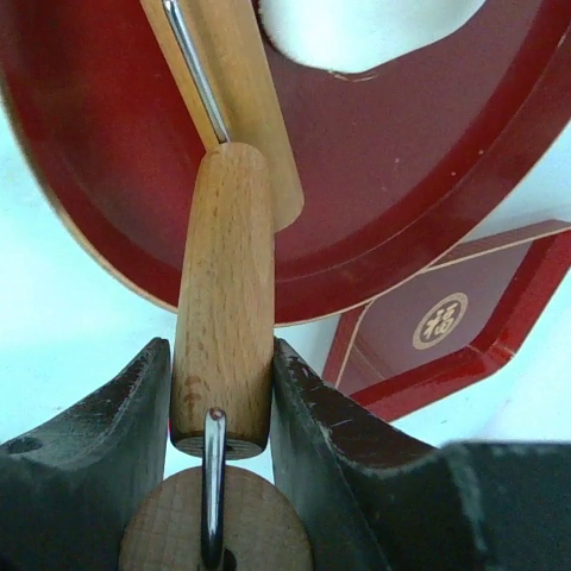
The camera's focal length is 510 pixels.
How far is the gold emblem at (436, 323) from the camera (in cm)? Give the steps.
Physical size ≈ 5.6 cm
Edges: (414, 346), (465, 295)
Size in the image = √((465 − 414)² + (346 − 295)²) = 72 px
Depth = focal length × physical size ÷ size in the image = 510 × 5.6 ÷ 72 = 39.7 cm
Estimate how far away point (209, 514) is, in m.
0.082
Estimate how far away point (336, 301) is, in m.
0.272
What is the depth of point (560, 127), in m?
0.274
